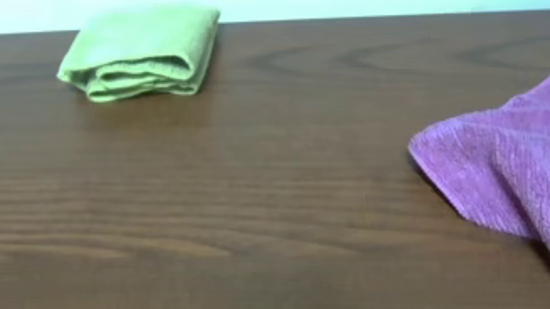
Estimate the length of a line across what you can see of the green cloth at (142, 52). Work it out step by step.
Real size ~ 12.6 cm
Edge pixels: (65, 58), (210, 47)
Apparent size = sqrt((210 - 65)**2 + (58 - 47)**2) = 145 px
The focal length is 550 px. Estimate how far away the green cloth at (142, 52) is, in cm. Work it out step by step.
Depth = focal length * real size / apparent size = 550 * 12.6 / 145 = 47.8 cm
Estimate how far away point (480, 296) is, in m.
0.294
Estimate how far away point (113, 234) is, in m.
0.350
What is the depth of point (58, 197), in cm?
38.2
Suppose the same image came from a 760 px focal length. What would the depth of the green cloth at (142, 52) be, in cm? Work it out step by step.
Depth = focal length * real size / apparent size = 760 * 12.6 / 145 = 66.0 cm
